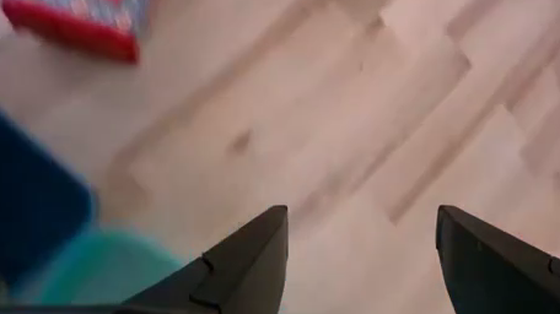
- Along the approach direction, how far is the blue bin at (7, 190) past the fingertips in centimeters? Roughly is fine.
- Looking down the gripper's axis, the fingertips are behind the blue bin at (7, 190) by 11 centimetres.
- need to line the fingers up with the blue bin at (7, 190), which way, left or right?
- Measured against the claw, the blue bin at (7, 190) lies left.
